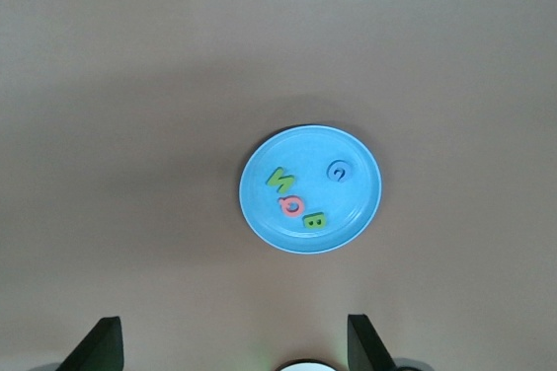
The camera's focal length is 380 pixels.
(1) Report the distance the blue plate @ (311, 184) lies ahead of the fingertips along the gripper's heading.
Solution: ~394 mm
(2) To line the hand up with the blue plate @ (311, 184), how far left or right, and how far up or down?
Solution: right: 89 mm, up: 13 mm
